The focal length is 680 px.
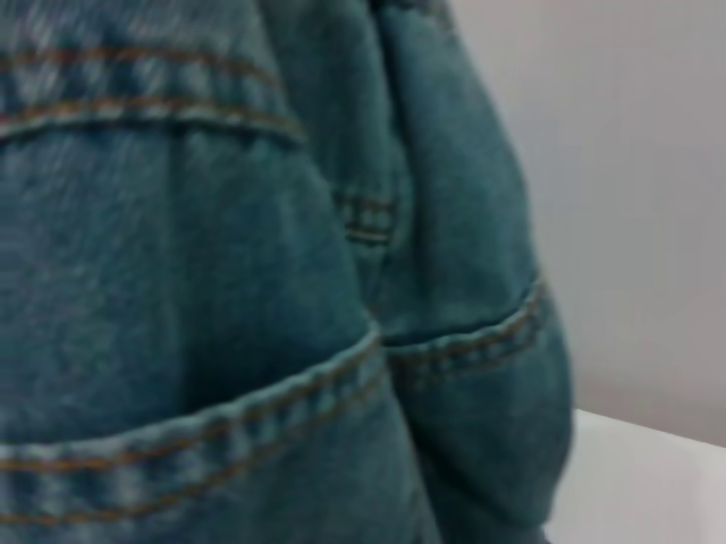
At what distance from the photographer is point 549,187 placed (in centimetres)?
33.8

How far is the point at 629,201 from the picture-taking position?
1.037ft

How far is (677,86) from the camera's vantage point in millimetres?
282

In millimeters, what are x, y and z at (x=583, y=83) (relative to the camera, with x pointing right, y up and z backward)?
(94, 84, -305)

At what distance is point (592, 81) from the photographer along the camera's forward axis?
0.302 meters

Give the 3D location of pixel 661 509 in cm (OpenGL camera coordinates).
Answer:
(12.0, -9.8, -28.7)

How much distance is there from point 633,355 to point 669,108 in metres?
0.127

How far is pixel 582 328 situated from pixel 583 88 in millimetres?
125

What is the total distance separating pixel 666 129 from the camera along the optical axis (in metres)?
0.292

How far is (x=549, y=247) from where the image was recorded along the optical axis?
35.3 centimetres

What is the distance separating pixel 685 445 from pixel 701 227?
0.102 m

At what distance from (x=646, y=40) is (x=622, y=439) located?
182 millimetres

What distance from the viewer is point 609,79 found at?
11.70 inches

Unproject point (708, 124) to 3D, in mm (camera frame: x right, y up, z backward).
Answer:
(137, 61, -281)

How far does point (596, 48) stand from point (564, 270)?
0.365 ft

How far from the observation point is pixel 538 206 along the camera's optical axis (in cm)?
34.7

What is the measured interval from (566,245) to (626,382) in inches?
3.16

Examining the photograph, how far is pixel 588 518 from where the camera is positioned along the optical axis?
288mm
